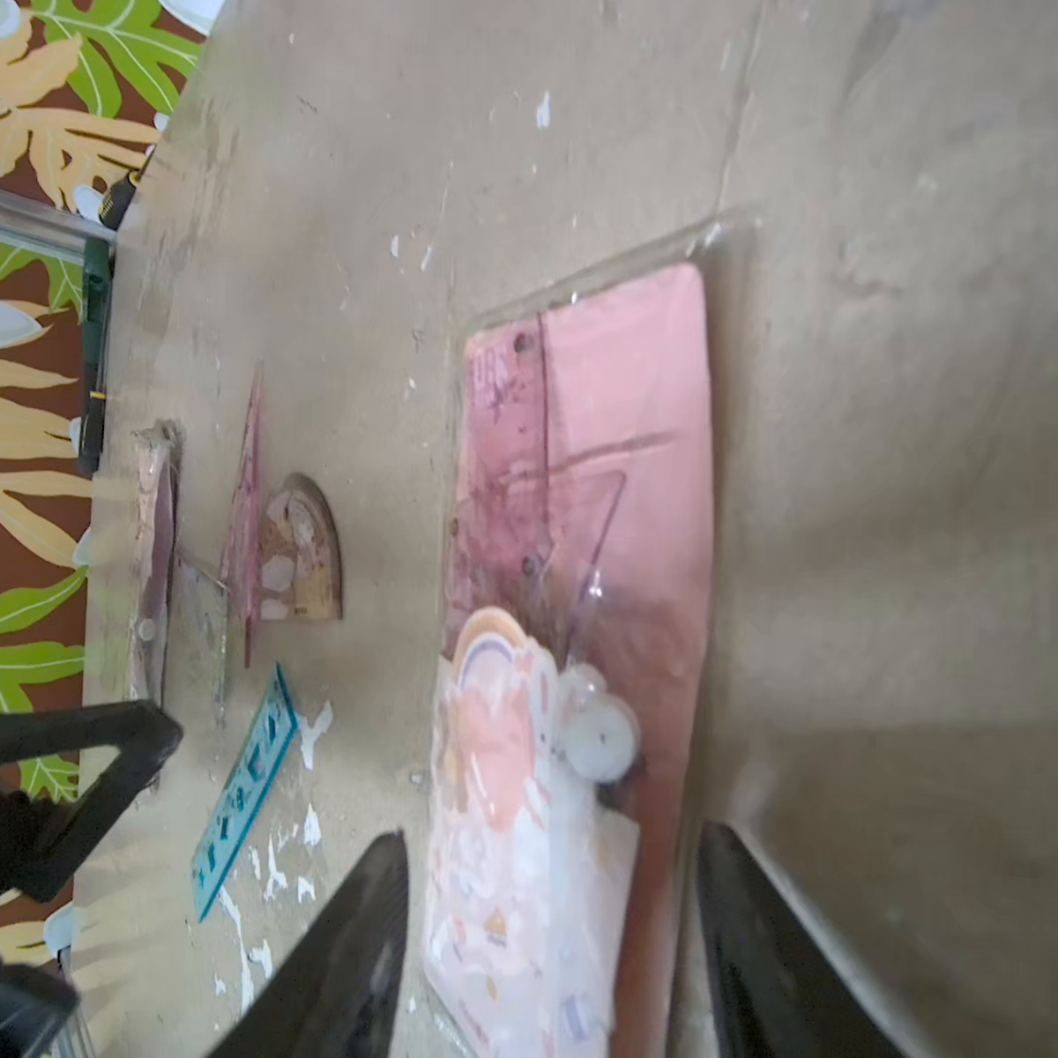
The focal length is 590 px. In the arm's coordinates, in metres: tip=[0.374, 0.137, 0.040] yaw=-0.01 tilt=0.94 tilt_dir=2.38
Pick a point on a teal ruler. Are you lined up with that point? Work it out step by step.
Teal ruler: pixel (271, 733)
Where the gripper would land if it went straight down: (609, 841)
Error right in the image ≈ -0.195 m
Error up in the image ≈ -0.012 m (measured in the arm's xy plane; from this camera angle, the point appears above the landing spot)
Image right, in the arm's axes = (cos(yaw), sin(yaw)) = (cos(-0.01), sin(-0.01)) = (1.000, -0.010)
Image up, in the arm's axes = (-sin(yaw), cos(yaw)) = (0.010, 1.000)
Move = error right × image right + error up × image up = -0.195 × (1.000, -0.010) + (-0.012) × (0.010, 1.000) = (-0.195, -0.010) m
New position = tip + move = (0.374, 0.137) + (-0.195, -0.010) = (0.179, 0.127) m
Distance to move = √((-0.195)² + (-0.010)²) = 0.195 m
Lined up (within 0.02 m)? 0.195 ≥ 0.02, so no
